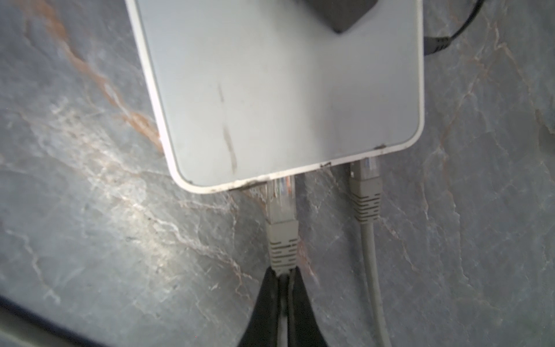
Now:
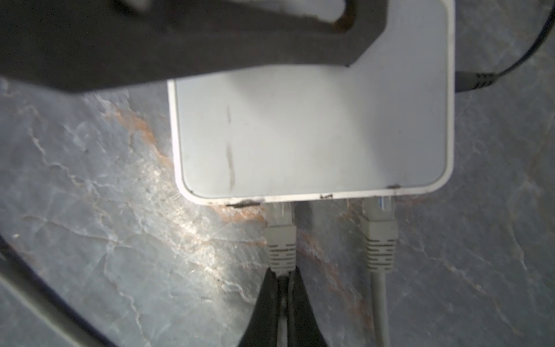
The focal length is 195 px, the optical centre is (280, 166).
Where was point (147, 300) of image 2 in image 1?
[50, 241]
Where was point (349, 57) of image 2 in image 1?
moved
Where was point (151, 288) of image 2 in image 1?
[56, 226]
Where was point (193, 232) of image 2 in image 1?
[120, 163]
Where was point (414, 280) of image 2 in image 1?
[347, 225]
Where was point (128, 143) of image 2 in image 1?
[22, 30]
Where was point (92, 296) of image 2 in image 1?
out of view
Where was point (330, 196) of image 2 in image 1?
moved
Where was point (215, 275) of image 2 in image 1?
[146, 213]
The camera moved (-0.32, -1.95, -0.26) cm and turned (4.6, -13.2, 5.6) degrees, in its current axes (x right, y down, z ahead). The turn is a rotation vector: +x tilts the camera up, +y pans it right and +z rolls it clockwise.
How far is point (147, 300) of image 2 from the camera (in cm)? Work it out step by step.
Match in image 1: (50, 241)
Lens distortion: small, but non-square pixels can throw off triangulation
Depth by eye: about 9.9 cm
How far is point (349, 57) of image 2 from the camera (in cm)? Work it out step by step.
Match in image 1: it moved, so can't triangulate
Depth by eye: about 6.7 cm
